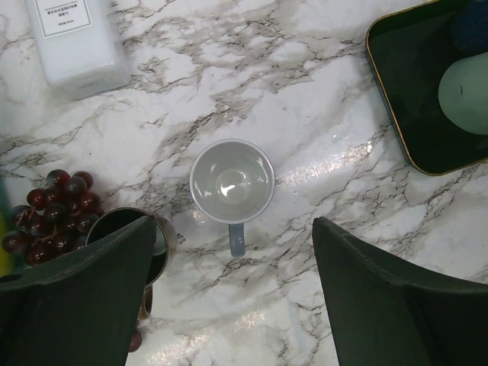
Q1. Which object is more distant from the gripper's fingertips, the white bottle or the upright grey mug?
A1. the white bottle

Q2. Toward the white bottle, does the dark gold-rimmed cup need to move up or down in the image?
A2. up

Q3. If the goal is clearance from the dark gold-rimmed cup, is the correct sideways move for the gripper right or left?
A3. right

Q4. Will moving the gripper forward by 0.92 inches undershoot the dark gold-rimmed cup at the fingertips?
A4. yes

